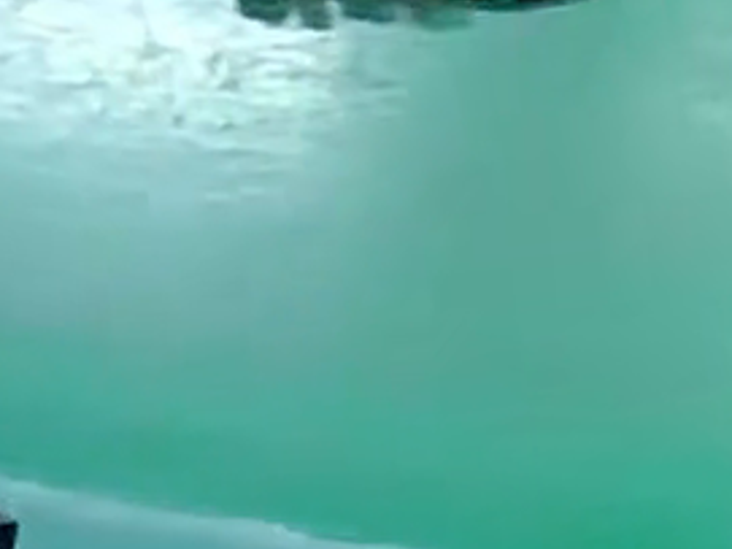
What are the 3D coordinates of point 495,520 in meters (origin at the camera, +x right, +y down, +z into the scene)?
(0.025, 0.048, 0.352)

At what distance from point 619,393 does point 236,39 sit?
130 mm

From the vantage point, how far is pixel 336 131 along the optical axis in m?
0.414

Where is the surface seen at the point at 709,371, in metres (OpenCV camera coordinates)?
(0.071, 0.020, 0.373)

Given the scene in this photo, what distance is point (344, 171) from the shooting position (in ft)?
1.336

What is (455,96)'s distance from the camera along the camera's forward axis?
16.44 inches

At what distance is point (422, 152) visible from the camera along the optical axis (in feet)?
1.341

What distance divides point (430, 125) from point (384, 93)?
1.4 centimetres

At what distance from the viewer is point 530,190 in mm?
401

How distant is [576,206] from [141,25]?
0.115 m

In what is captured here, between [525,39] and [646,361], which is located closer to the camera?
[646,361]

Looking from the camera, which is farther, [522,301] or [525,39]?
[525,39]

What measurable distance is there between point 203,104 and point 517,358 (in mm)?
98

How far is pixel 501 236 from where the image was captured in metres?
0.393

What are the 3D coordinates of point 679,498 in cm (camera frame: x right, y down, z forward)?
(6.1, 4.4, 35.4)

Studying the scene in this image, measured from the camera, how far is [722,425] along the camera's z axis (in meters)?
0.365

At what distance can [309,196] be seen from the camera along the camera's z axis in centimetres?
40.4

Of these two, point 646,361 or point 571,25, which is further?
point 571,25

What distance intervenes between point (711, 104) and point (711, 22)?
0.85 inches

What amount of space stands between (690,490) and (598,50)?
11.5 cm

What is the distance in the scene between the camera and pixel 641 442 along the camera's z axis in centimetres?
36.2
